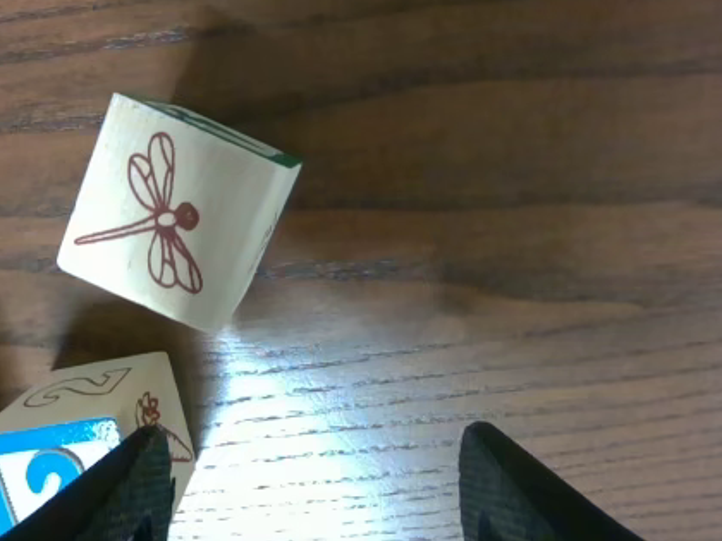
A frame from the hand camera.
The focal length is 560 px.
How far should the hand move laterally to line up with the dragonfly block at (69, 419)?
42 mm left.
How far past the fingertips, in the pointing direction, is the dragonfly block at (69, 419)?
6 mm.
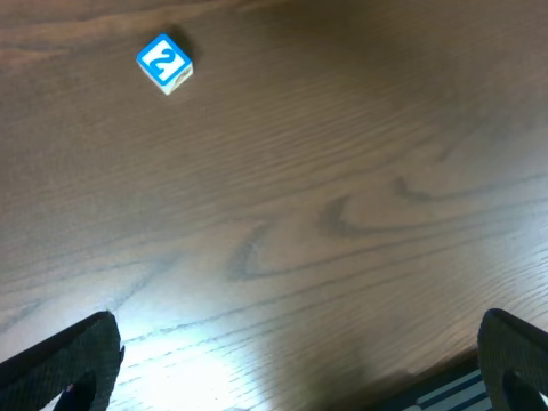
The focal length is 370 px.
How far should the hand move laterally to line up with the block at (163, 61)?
98 mm left.
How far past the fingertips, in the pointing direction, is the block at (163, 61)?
221 mm.
